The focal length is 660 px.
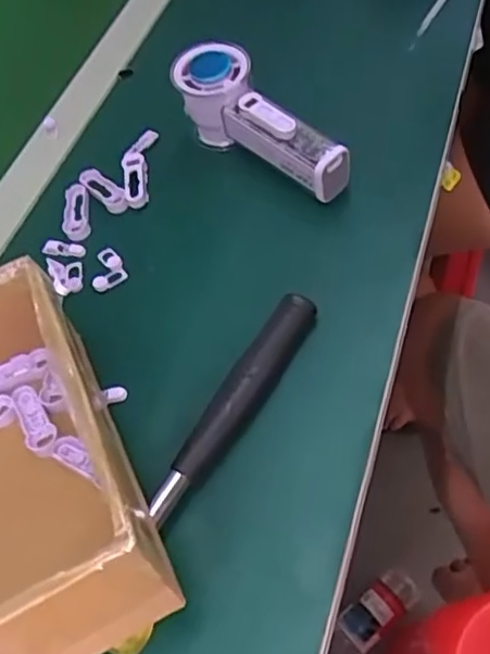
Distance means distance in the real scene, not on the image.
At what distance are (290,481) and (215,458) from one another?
0.148ft

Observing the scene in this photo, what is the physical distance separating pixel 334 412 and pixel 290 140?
0.621ft

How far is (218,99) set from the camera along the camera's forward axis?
46.5 centimetres

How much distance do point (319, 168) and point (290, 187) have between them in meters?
0.050

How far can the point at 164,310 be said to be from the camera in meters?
0.449

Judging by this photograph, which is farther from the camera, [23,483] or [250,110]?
[250,110]

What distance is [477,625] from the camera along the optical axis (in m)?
0.527

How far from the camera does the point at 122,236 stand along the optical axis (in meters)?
0.480

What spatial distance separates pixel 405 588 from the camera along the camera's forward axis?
0.935 m

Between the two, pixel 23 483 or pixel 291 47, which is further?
pixel 291 47

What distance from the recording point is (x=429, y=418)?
0.622 m

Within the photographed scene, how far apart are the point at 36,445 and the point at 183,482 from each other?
0.089 meters

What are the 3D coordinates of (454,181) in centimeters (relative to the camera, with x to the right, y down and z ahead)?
(15.6, -10.8, 47.7)

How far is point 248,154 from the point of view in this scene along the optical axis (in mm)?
492

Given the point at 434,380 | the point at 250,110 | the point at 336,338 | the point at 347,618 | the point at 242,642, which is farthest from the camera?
the point at 347,618

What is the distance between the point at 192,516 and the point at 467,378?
28.1 centimetres

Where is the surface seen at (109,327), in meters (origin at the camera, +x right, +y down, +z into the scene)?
(-0.089, 0.000, 0.439)

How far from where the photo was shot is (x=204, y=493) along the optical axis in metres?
0.365

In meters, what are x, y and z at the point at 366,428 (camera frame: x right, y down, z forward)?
(0.073, 0.061, 0.387)

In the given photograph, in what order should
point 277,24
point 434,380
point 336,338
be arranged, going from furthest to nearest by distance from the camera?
point 277,24 > point 434,380 > point 336,338

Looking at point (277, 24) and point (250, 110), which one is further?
point (277, 24)

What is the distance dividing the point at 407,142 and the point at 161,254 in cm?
48.1

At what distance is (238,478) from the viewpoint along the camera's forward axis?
0.370 meters
